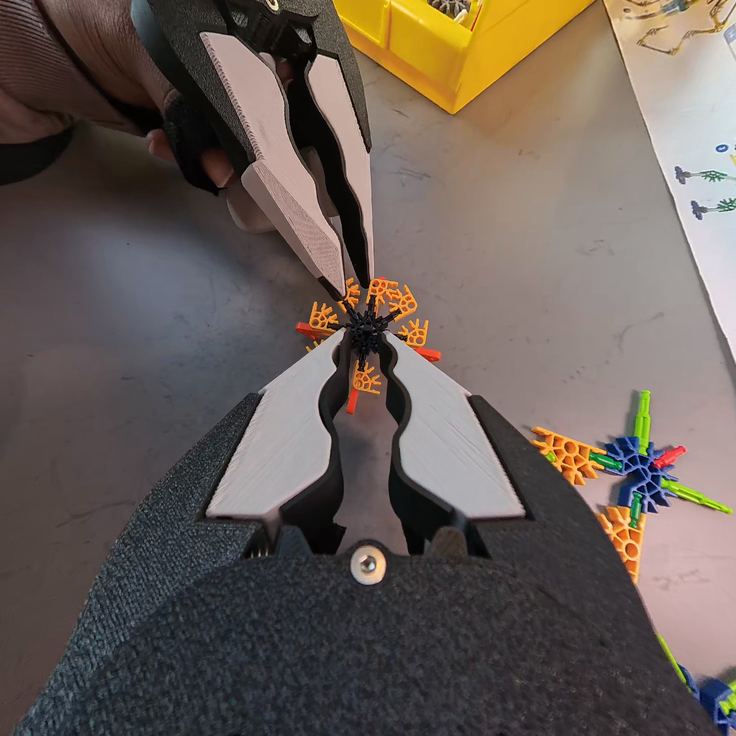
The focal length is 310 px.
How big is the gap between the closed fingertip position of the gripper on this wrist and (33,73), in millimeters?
225

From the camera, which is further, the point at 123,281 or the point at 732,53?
the point at 732,53

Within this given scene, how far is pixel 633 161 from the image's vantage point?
228 millimetres

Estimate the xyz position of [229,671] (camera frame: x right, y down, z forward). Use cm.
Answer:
(-1.8, 4.0, 4.1)

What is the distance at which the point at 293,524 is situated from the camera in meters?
0.066

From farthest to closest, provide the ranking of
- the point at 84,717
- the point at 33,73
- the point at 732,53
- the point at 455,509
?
1. the point at 732,53
2. the point at 33,73
3. the point at 455,509
4. the point at 84,717

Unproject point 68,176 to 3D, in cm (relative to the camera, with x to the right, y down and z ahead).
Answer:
(-20.1, -12.8, 20.7)

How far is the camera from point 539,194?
217 millimetres

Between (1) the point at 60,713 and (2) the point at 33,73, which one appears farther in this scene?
(2) the point at 33,73

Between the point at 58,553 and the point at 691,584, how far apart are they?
307mm

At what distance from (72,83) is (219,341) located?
0.153 metres

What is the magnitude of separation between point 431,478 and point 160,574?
0.055 metres

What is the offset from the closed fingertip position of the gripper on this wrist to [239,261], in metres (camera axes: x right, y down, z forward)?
(-0.081, -0.053, 0.042)

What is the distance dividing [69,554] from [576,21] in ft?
1.721

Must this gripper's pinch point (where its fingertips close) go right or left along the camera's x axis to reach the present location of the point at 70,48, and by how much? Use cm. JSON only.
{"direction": "left", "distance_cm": 14.5}

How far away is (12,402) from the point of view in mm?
165

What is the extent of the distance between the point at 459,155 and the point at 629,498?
0.240m

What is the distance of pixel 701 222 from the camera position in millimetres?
213

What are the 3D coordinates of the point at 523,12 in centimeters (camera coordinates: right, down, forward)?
(10.0, -22.8, 19.8)

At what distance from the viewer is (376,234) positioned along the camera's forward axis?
203 mm

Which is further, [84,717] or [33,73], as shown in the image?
[33,73]

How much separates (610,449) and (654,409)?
40 mm

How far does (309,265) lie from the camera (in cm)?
14.3

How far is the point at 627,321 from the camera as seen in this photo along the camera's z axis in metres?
0.192

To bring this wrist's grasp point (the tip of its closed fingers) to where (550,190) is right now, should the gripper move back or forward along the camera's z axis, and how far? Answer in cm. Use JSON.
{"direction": "forward", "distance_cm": 6.6}

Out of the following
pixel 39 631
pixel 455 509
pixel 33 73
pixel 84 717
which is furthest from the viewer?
pixel 33 73

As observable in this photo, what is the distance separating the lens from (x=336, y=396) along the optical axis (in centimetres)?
10.4
